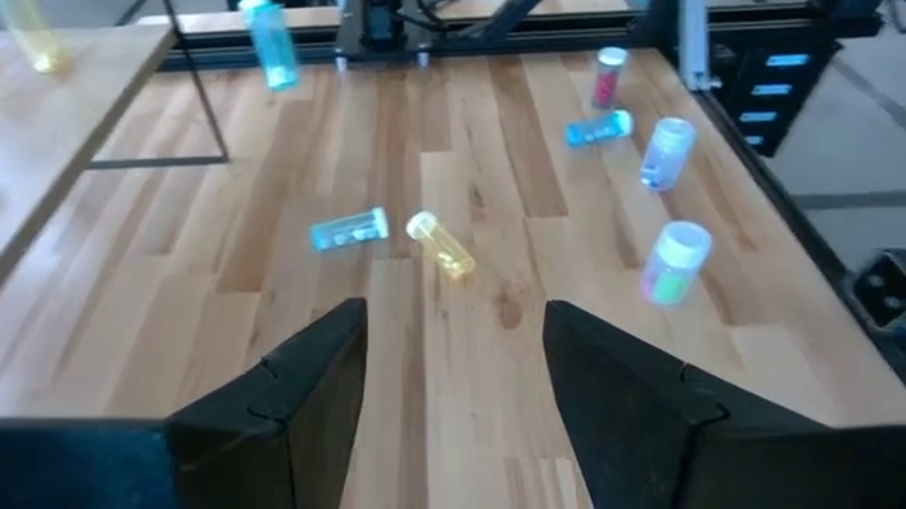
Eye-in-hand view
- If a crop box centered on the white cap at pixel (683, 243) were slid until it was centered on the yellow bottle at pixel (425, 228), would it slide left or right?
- left
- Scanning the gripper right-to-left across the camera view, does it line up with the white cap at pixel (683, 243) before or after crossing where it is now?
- before
